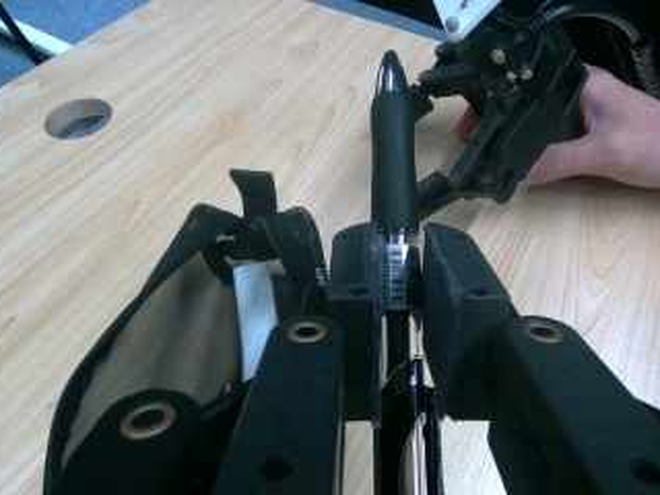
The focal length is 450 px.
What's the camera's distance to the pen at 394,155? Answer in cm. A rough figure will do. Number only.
12
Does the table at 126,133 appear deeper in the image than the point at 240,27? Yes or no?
No
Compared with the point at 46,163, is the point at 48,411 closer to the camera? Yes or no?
Yes
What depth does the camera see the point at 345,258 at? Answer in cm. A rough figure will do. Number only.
9
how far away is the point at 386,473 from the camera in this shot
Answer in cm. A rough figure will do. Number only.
8
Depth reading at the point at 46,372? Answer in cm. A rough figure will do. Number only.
24
